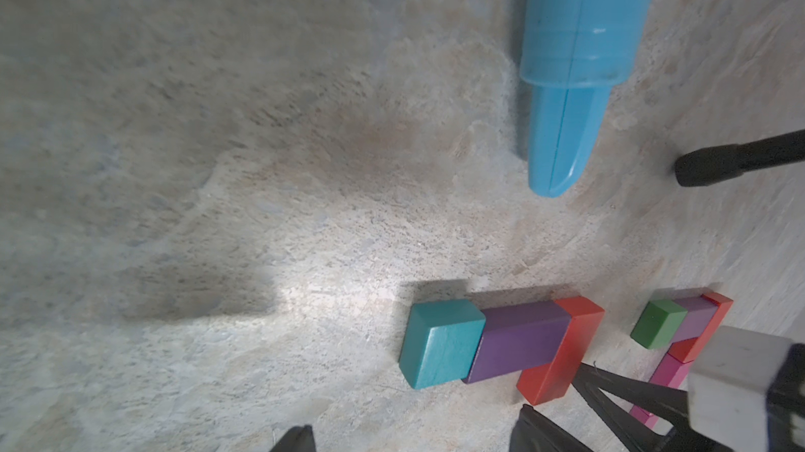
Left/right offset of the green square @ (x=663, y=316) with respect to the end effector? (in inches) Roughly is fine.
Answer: 7 inches to the right.
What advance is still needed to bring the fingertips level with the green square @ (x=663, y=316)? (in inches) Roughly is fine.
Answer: About 5 inches.
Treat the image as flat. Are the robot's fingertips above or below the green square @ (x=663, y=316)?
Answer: Below.
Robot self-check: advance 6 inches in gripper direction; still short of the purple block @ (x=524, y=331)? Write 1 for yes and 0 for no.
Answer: 0
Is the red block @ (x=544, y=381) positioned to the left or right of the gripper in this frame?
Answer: Right.
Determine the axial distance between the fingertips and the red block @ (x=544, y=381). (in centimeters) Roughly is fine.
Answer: About 8 centimeters.
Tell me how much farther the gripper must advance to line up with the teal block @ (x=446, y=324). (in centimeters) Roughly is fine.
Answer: About 4 centimeters.
